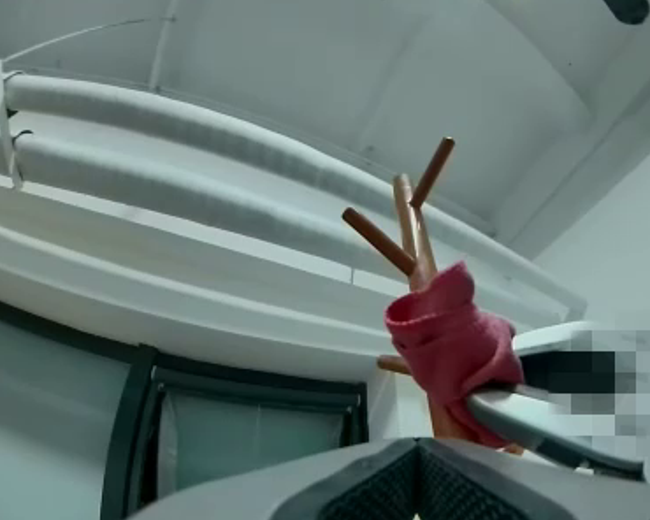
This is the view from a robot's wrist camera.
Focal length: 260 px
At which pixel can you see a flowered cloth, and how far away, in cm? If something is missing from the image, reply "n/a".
n/a
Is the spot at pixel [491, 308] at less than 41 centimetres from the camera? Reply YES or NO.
NO
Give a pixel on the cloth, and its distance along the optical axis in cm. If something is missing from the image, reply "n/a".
[447, 345], 11.2 centimetres
